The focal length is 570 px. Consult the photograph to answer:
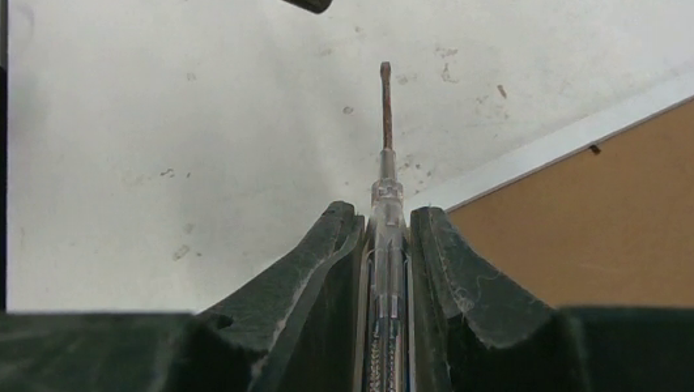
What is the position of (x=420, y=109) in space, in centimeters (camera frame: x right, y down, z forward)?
(5.2, -6.1, 39.3)

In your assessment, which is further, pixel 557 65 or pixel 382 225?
pixel 557 65

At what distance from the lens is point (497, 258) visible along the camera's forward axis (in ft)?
1.029

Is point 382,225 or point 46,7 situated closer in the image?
point 382,225

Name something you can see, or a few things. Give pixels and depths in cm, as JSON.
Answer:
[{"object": "screwdriver", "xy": [386, 192], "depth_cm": 14.6}]

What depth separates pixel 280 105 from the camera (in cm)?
41.1

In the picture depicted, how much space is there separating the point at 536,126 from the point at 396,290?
294 mm

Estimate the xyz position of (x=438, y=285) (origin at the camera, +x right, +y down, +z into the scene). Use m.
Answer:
(0.015, 0.014, 0.092)

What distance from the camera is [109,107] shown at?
1.422 ft

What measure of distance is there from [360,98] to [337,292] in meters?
0.324

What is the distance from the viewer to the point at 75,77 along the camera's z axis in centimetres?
45.3

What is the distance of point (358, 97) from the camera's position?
0.405 metres

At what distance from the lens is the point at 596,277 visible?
0.300m

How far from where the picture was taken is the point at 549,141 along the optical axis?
0.340 m

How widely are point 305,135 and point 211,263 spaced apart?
0.105 m

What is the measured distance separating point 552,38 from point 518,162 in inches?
5.09

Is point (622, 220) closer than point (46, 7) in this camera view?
Yes

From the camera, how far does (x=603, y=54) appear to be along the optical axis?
0.393 m
